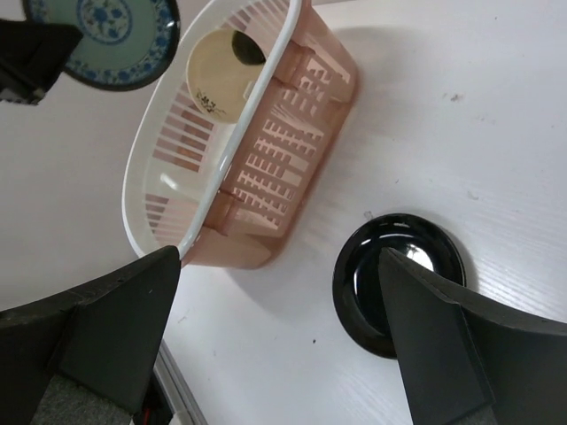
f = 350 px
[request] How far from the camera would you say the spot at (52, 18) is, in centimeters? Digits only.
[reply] 34.2
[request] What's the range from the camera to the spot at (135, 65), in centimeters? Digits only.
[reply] 39.9
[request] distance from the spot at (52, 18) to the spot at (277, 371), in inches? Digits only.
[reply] 18.7
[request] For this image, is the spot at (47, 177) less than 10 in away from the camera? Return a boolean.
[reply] False
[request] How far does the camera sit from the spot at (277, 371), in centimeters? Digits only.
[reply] 45.8
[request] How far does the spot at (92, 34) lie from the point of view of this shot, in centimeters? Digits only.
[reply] 36.7
